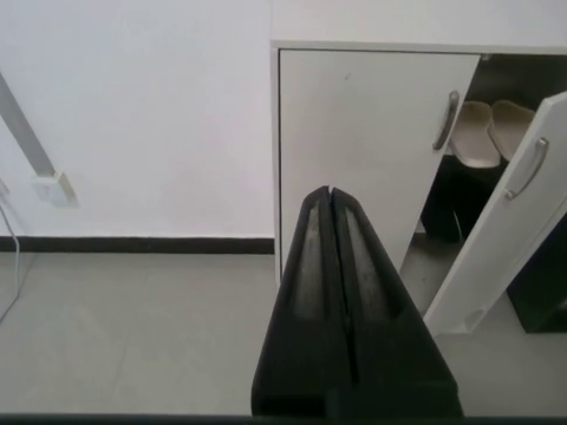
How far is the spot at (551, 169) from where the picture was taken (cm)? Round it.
About 49 cm from the camera.

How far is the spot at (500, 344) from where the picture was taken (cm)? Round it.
About 98 cm from the camera.

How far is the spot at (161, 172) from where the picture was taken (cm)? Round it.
About 94 cm from the camera.

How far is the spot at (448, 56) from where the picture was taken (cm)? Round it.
About 45 cm from the camera.

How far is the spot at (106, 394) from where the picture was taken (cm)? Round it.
About 90 cm from the camera.

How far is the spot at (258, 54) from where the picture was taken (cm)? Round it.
About 73 cm from the camera.

